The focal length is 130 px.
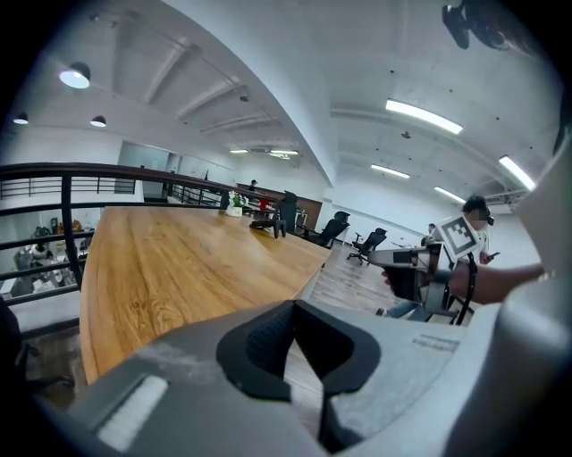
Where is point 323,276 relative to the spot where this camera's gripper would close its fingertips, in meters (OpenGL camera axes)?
(0.559, -0.656, -1.978)

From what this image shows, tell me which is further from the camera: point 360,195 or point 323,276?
point 360,195

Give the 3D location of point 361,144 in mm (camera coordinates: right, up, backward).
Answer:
(2139, 2581, -3237)

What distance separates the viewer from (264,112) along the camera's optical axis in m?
3.097

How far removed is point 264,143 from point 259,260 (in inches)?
222.30

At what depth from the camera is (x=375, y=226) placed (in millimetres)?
4215

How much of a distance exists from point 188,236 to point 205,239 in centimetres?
6.6

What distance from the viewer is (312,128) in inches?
79.89

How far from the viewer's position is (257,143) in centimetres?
477.2

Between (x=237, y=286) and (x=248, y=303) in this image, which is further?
(x=237, y=286)

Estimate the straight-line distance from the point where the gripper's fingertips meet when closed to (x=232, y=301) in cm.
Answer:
19.5

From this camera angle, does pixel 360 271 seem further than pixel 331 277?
Yes

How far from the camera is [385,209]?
405.9 cm

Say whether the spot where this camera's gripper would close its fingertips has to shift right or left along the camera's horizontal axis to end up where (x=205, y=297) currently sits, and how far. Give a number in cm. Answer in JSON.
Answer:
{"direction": "left", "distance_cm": 16.7}

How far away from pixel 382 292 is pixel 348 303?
42.54 inches

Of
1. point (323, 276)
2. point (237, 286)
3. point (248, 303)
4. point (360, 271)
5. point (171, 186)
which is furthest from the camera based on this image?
point (171, 186)

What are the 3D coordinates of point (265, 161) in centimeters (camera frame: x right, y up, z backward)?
(-98.1, 319.0, -556.1)

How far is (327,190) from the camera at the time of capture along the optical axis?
481.3cm

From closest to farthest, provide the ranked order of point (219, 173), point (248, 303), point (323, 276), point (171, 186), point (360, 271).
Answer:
1. point (248, 303)
2. point (323, 276)
3. point (360, 271)
4. point (171, 186)
5. point (219, 173)

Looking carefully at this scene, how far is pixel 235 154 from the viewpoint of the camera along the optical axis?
560.8 cm

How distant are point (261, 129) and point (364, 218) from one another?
15.586 feet

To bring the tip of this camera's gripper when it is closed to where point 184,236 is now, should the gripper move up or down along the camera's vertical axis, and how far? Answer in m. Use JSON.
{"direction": "up", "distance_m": 0.037}

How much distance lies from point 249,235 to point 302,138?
2.093 meters

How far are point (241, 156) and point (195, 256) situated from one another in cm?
702.8

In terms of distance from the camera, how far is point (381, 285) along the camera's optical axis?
2300mm

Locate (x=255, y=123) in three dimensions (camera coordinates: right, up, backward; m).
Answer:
(-1.078, 3.597, -3.675)

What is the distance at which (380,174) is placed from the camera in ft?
13.323
